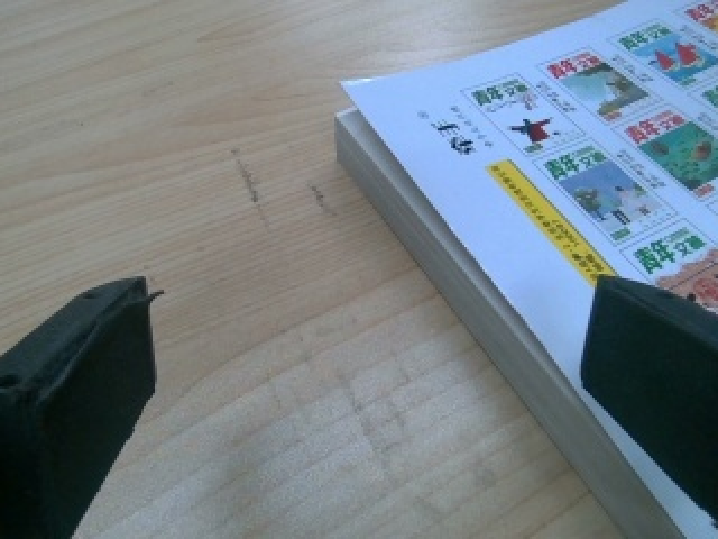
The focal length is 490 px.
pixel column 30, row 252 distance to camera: 16cm
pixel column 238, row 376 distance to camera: 14cm
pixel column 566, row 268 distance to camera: 13cm
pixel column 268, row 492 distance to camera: 12cm
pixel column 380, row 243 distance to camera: 16cm
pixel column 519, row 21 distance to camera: 23cm
